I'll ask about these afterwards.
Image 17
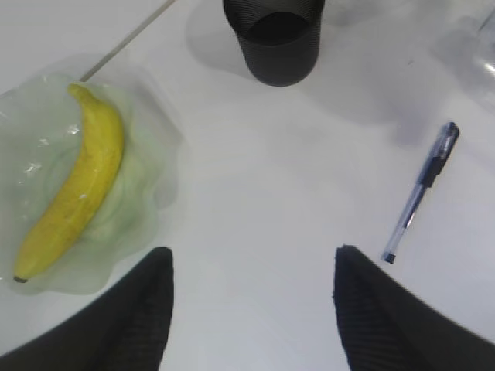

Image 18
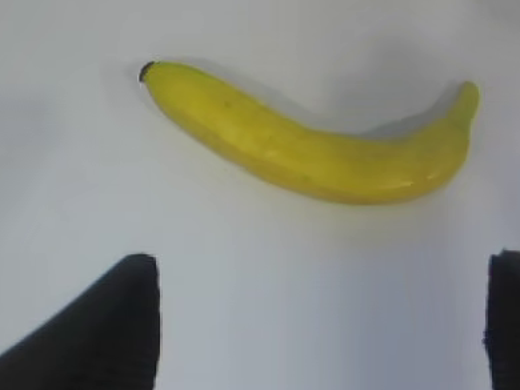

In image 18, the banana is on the right.
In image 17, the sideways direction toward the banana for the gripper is left.
